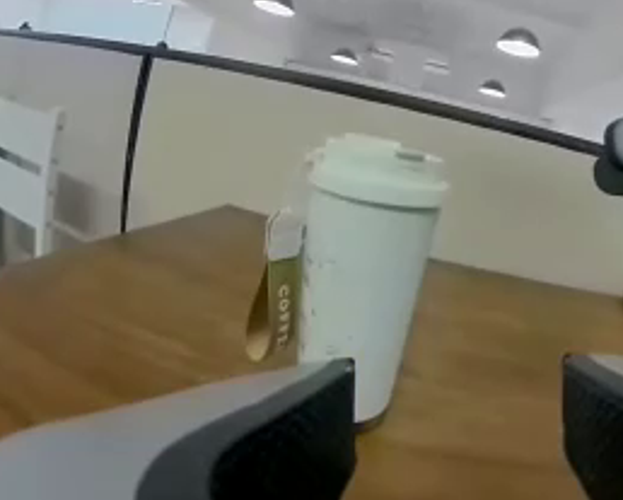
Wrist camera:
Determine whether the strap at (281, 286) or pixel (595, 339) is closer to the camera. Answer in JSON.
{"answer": "strap at (281, 286)"}
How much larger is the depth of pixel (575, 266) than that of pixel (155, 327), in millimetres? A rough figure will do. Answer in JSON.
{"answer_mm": 202}
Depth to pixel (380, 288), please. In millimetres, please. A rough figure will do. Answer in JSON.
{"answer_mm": 213}
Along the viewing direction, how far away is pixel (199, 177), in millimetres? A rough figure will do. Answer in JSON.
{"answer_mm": 788}
